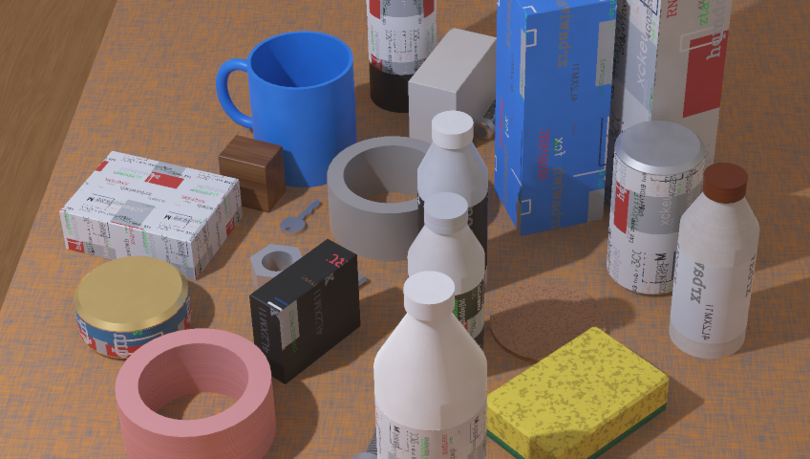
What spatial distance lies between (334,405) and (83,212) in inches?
10.66

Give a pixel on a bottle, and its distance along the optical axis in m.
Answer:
(714,266), 1.196 m

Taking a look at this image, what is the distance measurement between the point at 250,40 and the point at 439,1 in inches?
7.45

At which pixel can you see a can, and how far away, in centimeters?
(131, 304), 125.7 centimeters

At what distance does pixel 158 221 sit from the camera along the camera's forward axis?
1327mm

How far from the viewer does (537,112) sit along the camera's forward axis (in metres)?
1.29

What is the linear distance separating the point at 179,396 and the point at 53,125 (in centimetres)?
188.0

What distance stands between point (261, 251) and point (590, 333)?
0.886ft

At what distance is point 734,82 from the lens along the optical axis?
60.20 inches

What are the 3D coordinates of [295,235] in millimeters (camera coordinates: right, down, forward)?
(-88, 5, 1372)

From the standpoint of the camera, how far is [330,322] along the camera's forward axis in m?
1.25

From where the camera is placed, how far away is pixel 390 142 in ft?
4.55

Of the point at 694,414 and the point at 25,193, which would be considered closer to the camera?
the point at 694,414

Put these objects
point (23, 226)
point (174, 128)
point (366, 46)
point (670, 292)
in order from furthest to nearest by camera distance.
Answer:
point (23, 226) → point (366, 46) → point (174, 128) → point (670, 292)

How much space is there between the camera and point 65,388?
1240 mm

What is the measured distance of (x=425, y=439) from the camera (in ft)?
3.39

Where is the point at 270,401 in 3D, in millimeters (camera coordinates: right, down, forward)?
(-92, 118, 1176)

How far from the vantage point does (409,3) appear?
1.43 metres

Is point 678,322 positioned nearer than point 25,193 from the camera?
Yes
